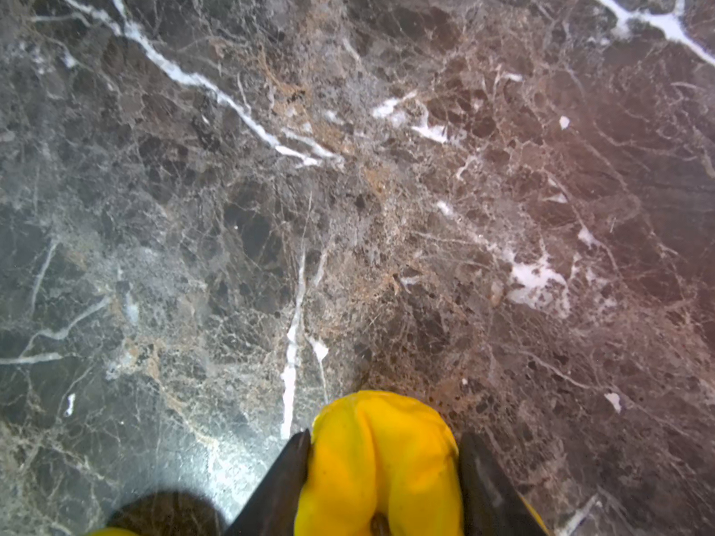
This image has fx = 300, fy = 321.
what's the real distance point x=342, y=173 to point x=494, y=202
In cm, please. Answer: Best guess: 8.1 cm.
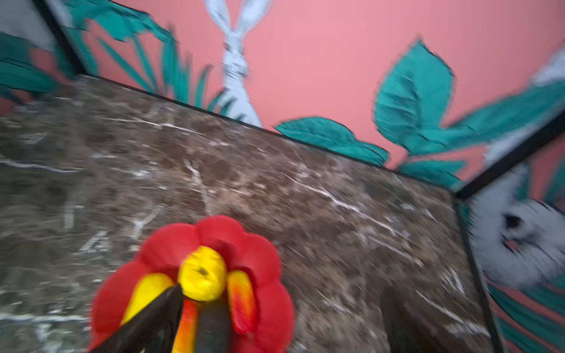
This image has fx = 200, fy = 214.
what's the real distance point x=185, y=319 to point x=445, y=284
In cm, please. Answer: Best guess: 44.2 cm.
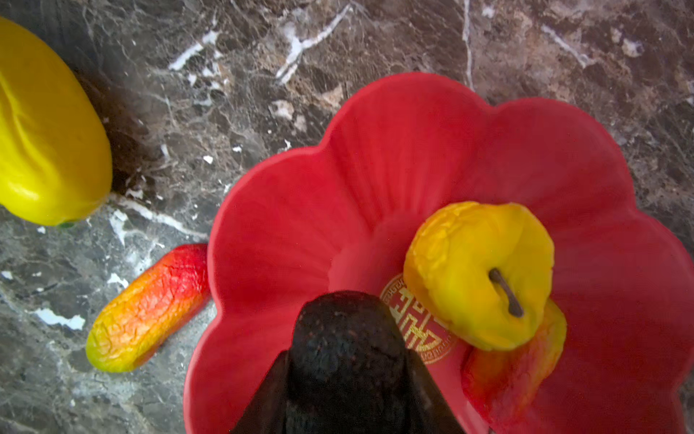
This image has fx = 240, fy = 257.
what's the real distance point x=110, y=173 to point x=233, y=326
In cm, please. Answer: Best guess: 11.5 cm.
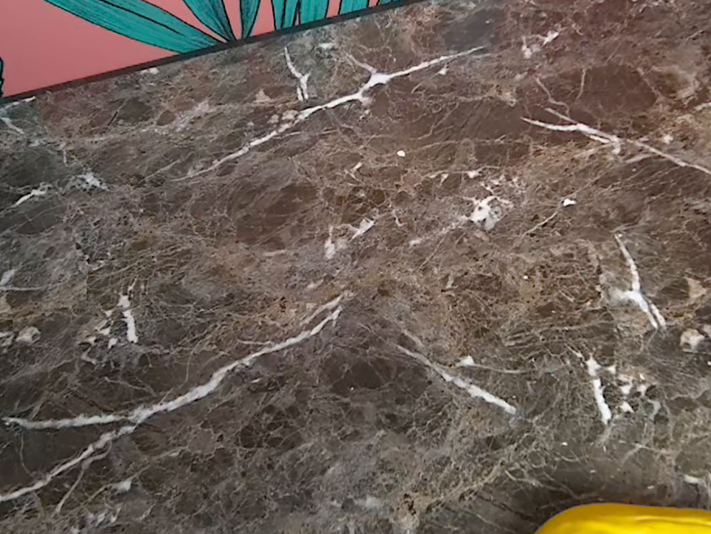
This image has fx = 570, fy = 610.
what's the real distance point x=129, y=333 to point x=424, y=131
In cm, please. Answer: Best guess: 26.7 cm.
